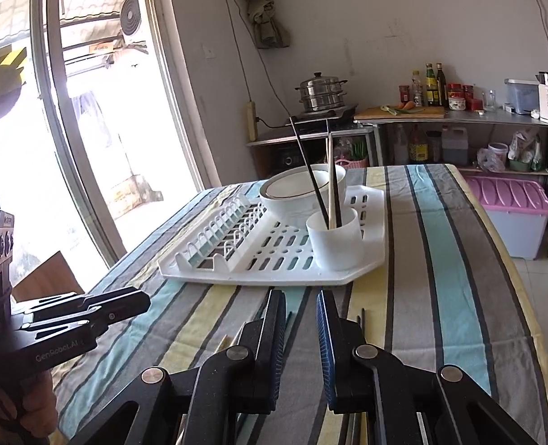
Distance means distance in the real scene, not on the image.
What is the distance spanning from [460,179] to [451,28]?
1.272 m

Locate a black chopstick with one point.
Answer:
[363,320]

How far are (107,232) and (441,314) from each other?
3.983 feet

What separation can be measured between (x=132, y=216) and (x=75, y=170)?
2.721 meters

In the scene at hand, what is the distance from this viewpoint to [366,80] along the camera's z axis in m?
1.474

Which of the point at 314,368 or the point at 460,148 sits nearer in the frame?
the point at 314,368

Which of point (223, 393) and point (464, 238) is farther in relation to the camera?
point (464, 238)

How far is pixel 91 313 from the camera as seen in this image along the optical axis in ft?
0.505

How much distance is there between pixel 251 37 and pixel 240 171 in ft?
2.934

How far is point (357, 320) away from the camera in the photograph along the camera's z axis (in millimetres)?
273

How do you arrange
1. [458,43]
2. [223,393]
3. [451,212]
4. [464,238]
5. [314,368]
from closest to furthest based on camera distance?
[223,393] < [314,368] < [464,238] < [451,212] < [458,43]

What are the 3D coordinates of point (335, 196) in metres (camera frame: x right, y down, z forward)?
(0.083, -0.036, 0.368)

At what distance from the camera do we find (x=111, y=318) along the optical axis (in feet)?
0.563

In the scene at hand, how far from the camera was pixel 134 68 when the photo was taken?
2.406 metres

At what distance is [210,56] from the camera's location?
128.1 centimetres

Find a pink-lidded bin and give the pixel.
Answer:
[512, 198]

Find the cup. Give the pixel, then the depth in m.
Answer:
[337,242], 0.324 m

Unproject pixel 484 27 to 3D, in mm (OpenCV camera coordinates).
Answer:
(1123, -1108, 894)

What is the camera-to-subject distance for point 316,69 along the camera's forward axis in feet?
5.251

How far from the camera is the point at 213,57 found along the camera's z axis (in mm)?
1295
